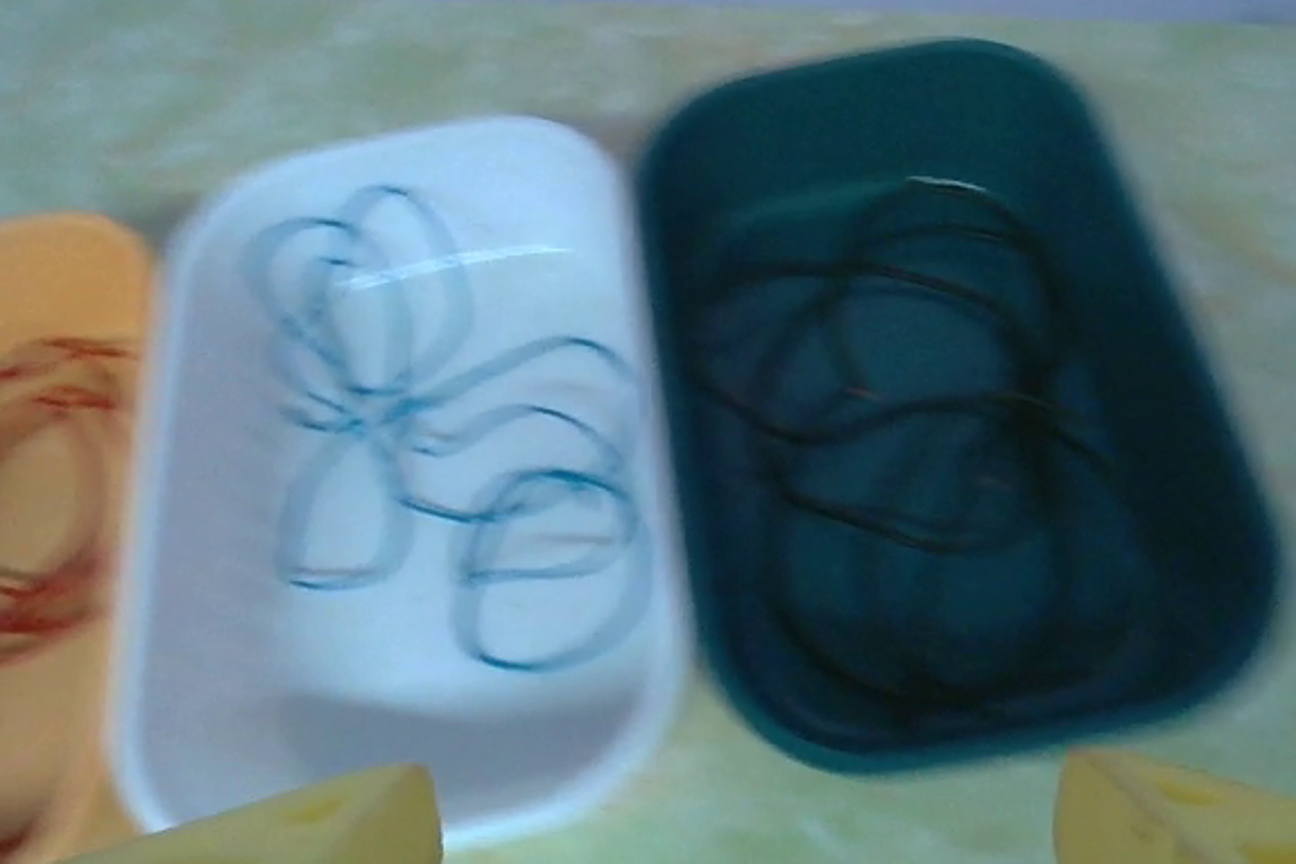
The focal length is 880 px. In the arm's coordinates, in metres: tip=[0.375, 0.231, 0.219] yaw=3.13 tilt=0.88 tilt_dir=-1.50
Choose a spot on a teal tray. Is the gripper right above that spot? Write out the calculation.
Teal tray: pixel (736, 670)
Going straight down, the gripper lands at: (810, 850)
Gap right in the picture ~ -0.016 m
Gap up in the picture ~ 0.044 m
Picture right, in the arm's axes = (cos(yaw), sin(yaw)) = (cos(3.13), sin(3.13)) = (-1.000, 0.012)
Picture up, in the arm's axes = (-sin(yaw), cos(yaw)) = (-0.012, -1.000)
Move = gap right * picture right + gap up * picture up = -0.016 * (-1.000, 0.012) + 0.044 * (-0.012, -1.000) = (0.015, -0.044) m
Target = tip + move = (0.375, 0.231) + (0.015, -0.044) = (0.390, 0.187) m
Distance to move = sqrt(0.015**2 + (-0.044)**2) = 0.046 m
Lined up (within 0.02 m)? 0.046 >= 0.02, so no
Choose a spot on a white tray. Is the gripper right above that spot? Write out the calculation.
White tray: pixel (216, 704)
Going straight down, the gripper lands at: (810, 850)
Gap right in the picture ~ -0.184 m
Gap up in the picture ~ 0.044 m
Picture right, in the arm's axes = (cos(yaw), sin(yaw)) = (cos(3.13), sin(3.13)) = (-1.000, 0.012)
Picture up, in the arm's axes = (-sin(yaw), cos(yaw)) = (-0.012, -1.000)
Move = gap right * picture right + gap up * picture up = -0.184 * (-1.000, 0.012) + 0.044 * (-0.012, -1.000) = (0.183, -0.046) m
Target = tip + move = (0.375, 0.231) + (0.183, -0.046) = (0.558, 0.185) m
Distance to move = sqrt(0.183**2 + (-0.046)**2) = 0.189 m
Lined up (within 0.02 m)? 0.189 >= 0.02, so no
